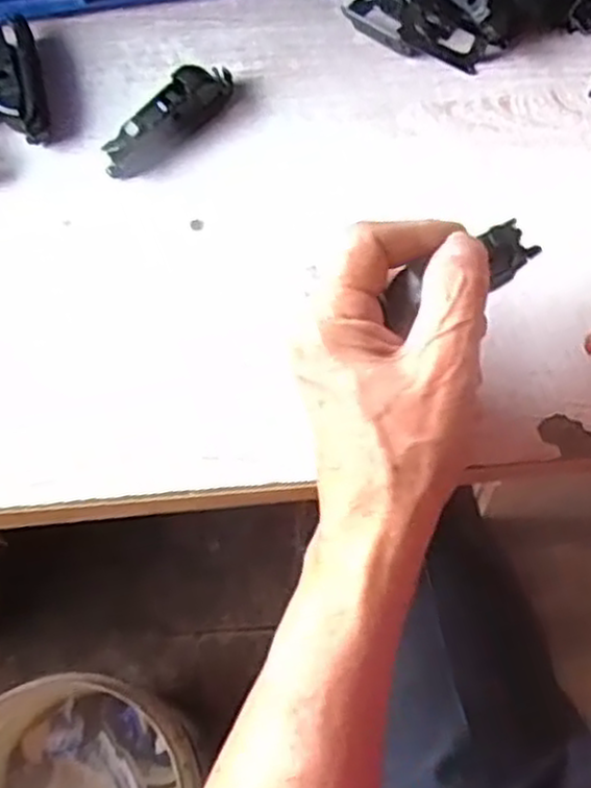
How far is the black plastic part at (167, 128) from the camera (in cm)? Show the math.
Opposite edges: (112, 177), (223, 67)
Physical size: about 8.0 cm
Size in pixels = sqrt((223 - 112)^2 + (177 - 67)^2) = 156 px
Focal length: about 800 px
Depth = focal length * physical size / size in pixels = 800 * 8.0 / 156 = 41.0 cm
